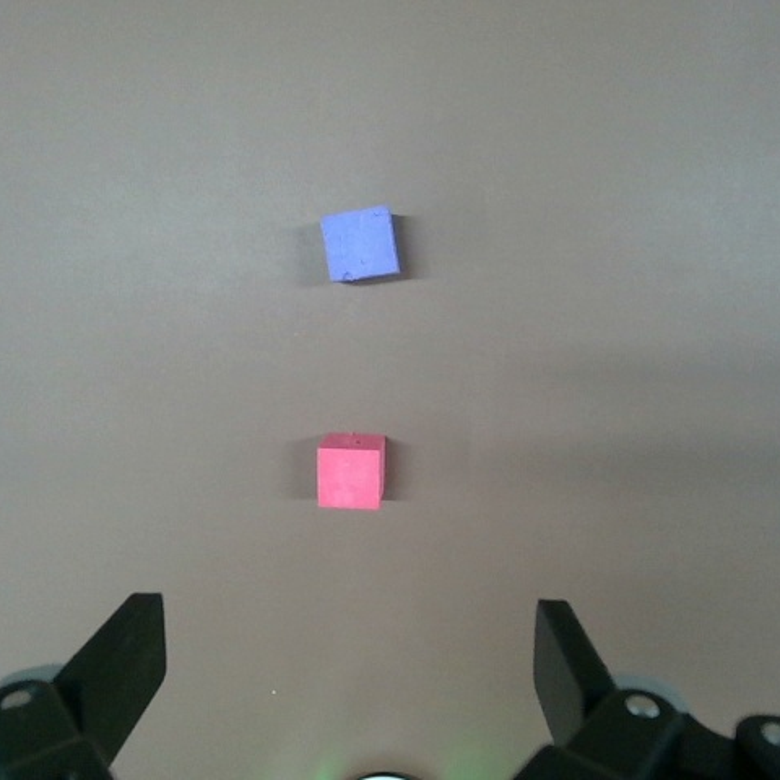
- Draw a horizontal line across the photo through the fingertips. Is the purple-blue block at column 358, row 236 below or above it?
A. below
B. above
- B
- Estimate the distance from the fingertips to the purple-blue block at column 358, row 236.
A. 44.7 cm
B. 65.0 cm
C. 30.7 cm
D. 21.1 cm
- A
